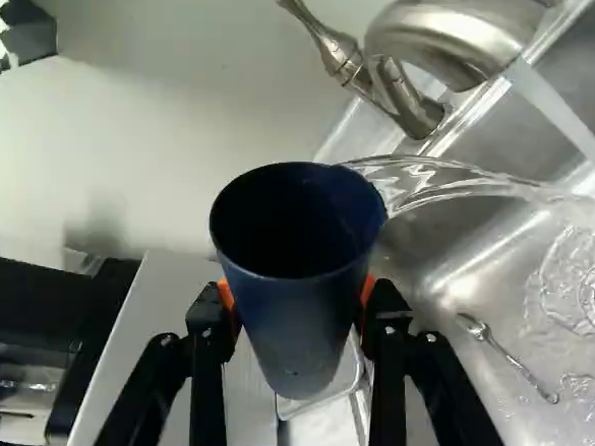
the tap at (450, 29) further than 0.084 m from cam yes
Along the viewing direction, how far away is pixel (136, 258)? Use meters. 0.633 m
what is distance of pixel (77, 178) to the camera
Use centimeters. 47.2 cm
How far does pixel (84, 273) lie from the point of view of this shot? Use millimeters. 461 mm
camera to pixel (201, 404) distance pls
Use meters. 0.090 m
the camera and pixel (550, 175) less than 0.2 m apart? no
